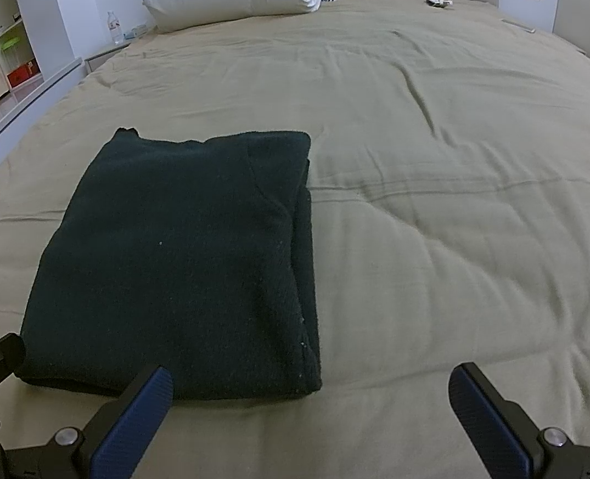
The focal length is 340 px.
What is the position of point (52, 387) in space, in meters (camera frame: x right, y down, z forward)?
(-0.227, 0.130, 0.229)

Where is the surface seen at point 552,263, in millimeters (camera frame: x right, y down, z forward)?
(260, 19, 267)

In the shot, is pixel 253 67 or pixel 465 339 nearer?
pixel 465 339

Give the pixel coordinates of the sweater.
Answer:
[181,260]

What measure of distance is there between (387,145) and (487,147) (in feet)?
0.476

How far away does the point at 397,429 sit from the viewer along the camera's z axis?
0.195 m

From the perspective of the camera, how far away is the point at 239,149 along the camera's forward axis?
1.128 ft

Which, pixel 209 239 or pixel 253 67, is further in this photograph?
pixel 253 67

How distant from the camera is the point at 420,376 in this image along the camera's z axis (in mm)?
218

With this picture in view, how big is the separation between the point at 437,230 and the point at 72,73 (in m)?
2.004

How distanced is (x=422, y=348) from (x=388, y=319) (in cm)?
3.6

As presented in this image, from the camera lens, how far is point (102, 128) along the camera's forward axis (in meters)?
0.561

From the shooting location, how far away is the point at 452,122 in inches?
17.48

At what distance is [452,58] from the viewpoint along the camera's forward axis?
0.642 m

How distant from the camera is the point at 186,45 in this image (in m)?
0.892

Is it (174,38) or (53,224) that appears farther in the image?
(174,38)

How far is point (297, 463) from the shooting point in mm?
187

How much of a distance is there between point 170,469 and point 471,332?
25.4cm
